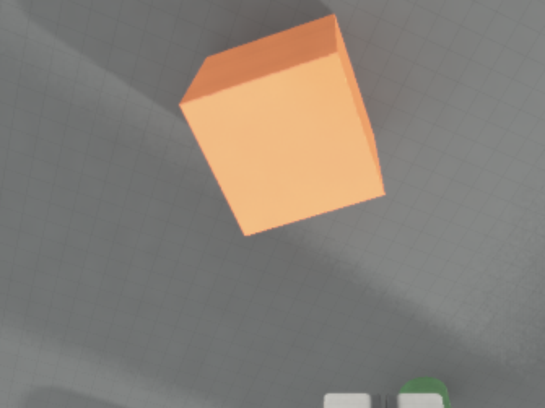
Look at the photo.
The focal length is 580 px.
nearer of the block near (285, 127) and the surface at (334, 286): The block near (285, 127)
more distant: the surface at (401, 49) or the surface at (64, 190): The surface at (64, 190)
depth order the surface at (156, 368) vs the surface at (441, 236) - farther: The surface at (156, 368)
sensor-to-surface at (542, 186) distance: 244 mm
